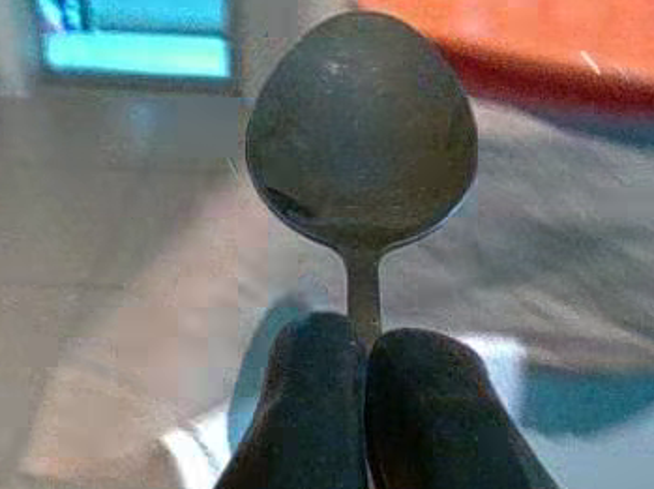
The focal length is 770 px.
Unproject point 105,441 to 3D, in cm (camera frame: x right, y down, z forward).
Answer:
(-7.3, 6.5, 24.6)

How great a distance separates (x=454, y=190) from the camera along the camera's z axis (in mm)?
136

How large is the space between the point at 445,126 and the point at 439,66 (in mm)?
12

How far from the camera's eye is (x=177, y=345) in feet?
0.795

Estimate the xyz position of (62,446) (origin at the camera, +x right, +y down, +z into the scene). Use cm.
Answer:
(-8.9, 6.8, 25.0)

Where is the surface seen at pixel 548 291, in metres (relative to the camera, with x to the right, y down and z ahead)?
(0.081, 0.018, 0.282)

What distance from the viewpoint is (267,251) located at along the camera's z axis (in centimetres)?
23.7

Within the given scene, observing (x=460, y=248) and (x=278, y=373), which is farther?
(x=460, y=248)

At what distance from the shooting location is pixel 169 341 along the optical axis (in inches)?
9.55

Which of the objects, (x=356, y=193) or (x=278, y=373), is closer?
(x=278, y=373)

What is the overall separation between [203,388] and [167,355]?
1.6 cm

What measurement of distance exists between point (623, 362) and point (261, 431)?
0.249 meters

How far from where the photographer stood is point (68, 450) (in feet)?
0.817

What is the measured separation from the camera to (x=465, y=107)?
140 millimetres

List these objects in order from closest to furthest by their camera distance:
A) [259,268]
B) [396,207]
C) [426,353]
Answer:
[426,353] → [396,207] → [259,268]

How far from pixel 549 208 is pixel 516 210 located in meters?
0.011

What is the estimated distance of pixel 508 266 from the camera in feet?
0.911

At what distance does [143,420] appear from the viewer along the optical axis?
244 millimetres

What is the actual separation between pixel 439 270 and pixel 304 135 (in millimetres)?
149

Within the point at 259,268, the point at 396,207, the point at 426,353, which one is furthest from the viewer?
the point at 259,268

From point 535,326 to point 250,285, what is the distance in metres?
0.117

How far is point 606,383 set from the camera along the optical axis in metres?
0.331

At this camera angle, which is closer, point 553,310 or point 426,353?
point 426,353
